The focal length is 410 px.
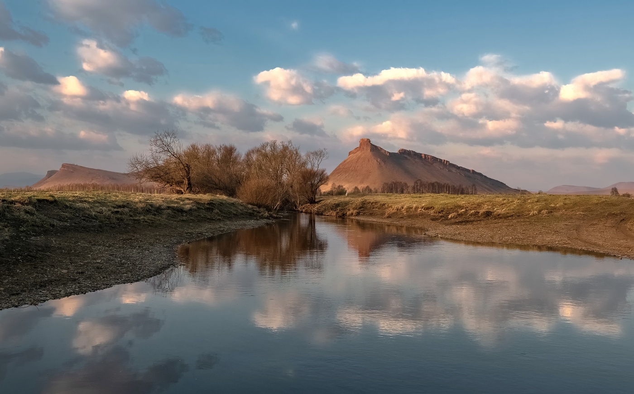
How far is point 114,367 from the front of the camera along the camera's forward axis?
301 inches

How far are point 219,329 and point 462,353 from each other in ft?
18.1

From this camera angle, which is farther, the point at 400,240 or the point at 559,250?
the point at 400,240

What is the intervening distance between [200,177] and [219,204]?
796 inches

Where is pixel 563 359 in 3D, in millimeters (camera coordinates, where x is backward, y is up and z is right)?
(-8320, -3318, 5026)

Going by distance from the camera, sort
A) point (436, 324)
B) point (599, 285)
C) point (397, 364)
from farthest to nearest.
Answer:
1. point (599, 285)
2. point (436, 324)
3. point (397, 364)

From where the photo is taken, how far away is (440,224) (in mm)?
41938

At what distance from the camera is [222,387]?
23.0ft

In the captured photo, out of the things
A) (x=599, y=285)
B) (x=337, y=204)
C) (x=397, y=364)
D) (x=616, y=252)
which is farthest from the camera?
(x=337, y=204)

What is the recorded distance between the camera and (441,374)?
299 inches

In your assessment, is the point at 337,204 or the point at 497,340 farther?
the point at 337,204

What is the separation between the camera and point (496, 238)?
28875mm

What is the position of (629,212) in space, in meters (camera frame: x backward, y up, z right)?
(-33.94, -1.26, 25.96)

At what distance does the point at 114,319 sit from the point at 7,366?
8.95 ft

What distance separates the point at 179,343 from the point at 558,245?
80.0 ft

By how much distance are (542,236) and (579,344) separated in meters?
21.9

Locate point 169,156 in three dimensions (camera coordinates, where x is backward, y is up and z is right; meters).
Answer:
(-63.59, 6.31, -22.96)

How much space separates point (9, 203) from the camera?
21.2 metres

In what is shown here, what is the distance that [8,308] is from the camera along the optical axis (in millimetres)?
10539

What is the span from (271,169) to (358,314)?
63735mm

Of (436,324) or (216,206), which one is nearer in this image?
(436,324)

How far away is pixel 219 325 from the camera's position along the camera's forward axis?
1002 cm

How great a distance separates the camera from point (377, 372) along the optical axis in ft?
25.0
